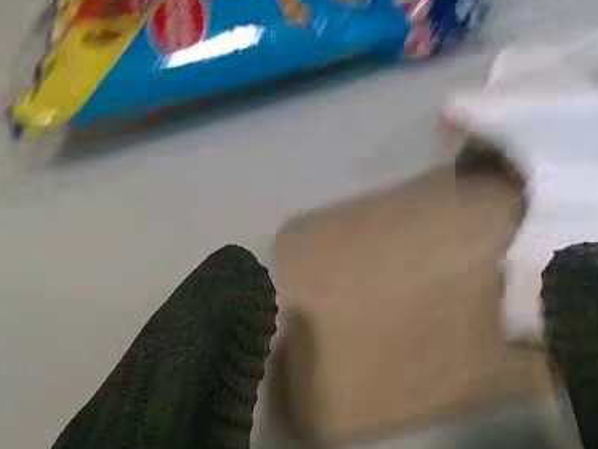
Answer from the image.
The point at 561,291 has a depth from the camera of 3.8 inches.
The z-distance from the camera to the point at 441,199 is 5.6 inches.
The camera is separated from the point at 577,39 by 6.9 inches.
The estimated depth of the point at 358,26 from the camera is 7.2 inches.
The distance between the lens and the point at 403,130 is 6.6 inches.
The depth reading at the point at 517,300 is 4.2 inches.
